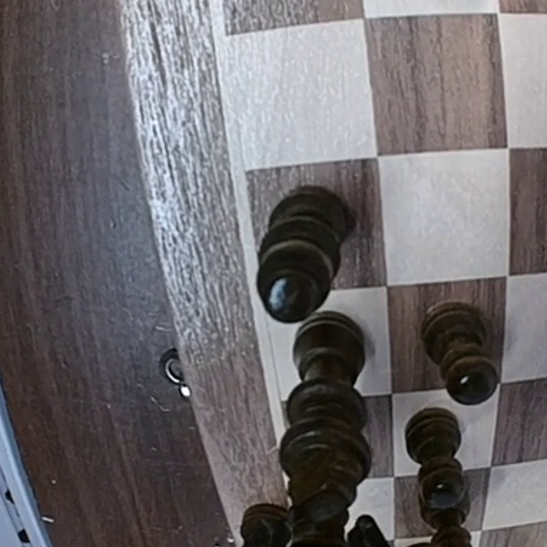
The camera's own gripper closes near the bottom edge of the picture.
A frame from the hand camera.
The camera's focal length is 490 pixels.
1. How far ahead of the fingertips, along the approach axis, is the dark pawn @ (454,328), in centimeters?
2.9
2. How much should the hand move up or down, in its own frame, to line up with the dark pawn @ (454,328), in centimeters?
up 3.4
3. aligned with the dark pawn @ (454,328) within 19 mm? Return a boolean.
false
